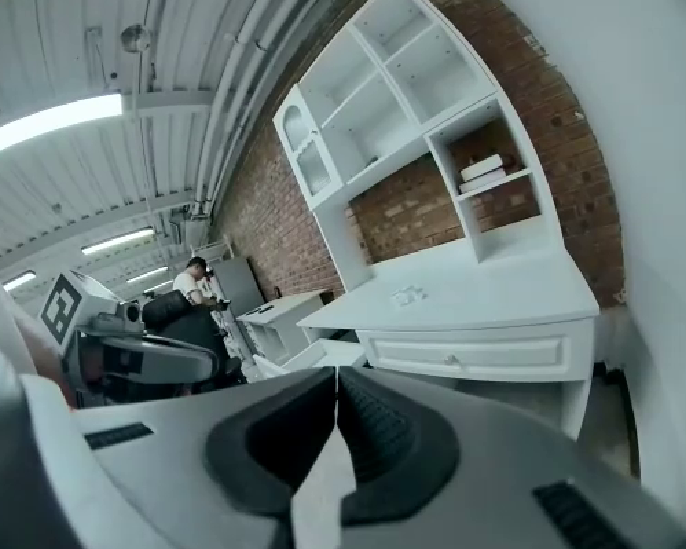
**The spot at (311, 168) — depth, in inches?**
The camera is 40.8in from the spot at (311, 168).

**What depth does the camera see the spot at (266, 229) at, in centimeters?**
224.4cm or so.

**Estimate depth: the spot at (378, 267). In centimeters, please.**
Roughly 126.0cm.

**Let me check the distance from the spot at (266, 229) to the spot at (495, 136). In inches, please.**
I'd say 86.4in.

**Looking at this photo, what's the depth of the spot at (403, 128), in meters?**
Maybe 0.855m.

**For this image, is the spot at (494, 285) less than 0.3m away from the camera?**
No

